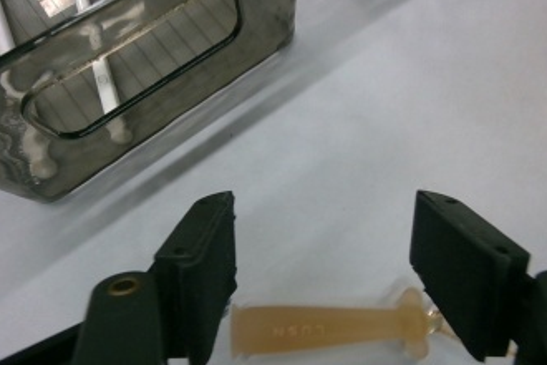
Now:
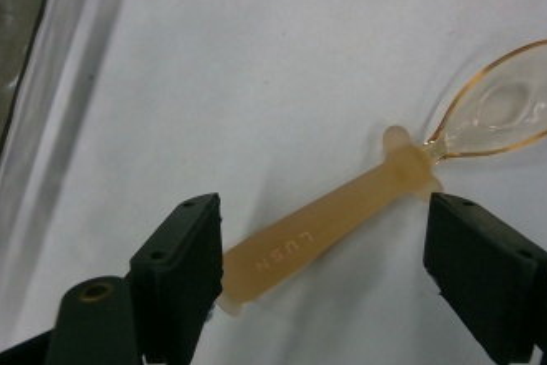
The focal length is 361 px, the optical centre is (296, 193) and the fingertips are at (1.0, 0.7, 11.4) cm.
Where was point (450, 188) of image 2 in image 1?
[431, 355]
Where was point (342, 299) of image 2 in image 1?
out of view
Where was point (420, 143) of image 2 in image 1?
[426, 311]
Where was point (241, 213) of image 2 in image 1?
[274, 283]
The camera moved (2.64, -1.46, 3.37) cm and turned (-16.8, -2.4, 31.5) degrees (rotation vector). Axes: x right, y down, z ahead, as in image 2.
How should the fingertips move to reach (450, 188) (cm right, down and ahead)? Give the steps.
Same point in image 1: (431, 355)
Lens distortion: small
Without the rotation = (431, 355) rotated by (16.8, 2.4, -31.5) degrees = (476, 154)
Disparity in y = 154 - 188 = -34 px
Pixels from centre = 154 - 193 = -39 px
Depth = (focal length * move down - pixels from centre * move ahead) / disparity = (361 * (-1.46) - (-39) * 3.37) / (-34) = (-527.06 - (-131.43)) / (-34) = -395.63 / (-34) = 11.6 cm
Right of the camera = (x - centre x) * depth / focal length = (450 - 296) * 11.6 / 361 = 4.9 cm
Down from the camera = (y - centre y) * depth / focal length = (188 - 193) * 11.6 / 361 = -0.2 cm
Offset = (right, down, depth) - fingertips = (4.9, -0.2, 11.6) - (1.0, 0.7, 11.4) = (3.9, -0.9, 0.2) cm
Between the fingers? maybe
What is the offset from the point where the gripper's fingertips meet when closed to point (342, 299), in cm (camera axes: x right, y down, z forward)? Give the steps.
Same point in image 1: out of view, so can't triangulate
Depth by eye: about 12.5 cm
Right of the camera = (x - centre x) * depth / focal length = (342 - 296) * 12.5 / 361 = 1.6 cm
Down from the camera = (y - centre y) * depth / focal length = (299 - 193) * 12.5 / 361 = 3.7 cm
Offset = (right, down, depth) - fingertips = (1.6, 3.7, 12.5) - (1.0, 0.7, 11.4) = (0.6, 3.0, 1.1) cm
Between the fingers? no
